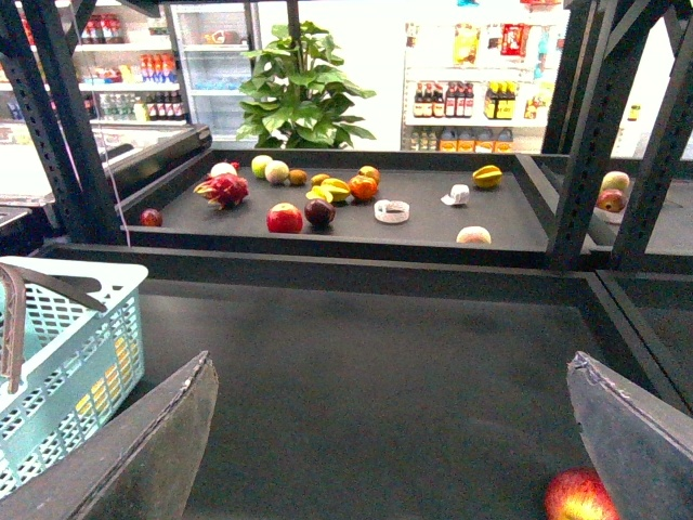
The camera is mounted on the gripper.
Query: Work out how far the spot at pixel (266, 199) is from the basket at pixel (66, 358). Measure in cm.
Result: ~89.5 centimeters
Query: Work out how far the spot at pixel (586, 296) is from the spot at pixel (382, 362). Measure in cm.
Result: ~40.5 centimeters
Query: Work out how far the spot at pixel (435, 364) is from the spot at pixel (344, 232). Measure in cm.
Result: ~52.4 centimeters
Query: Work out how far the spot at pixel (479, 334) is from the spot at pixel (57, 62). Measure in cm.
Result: ~92.1 centimeters
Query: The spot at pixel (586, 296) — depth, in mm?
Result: ~792 millimeters
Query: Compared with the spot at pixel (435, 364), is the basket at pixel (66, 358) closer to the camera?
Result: yes
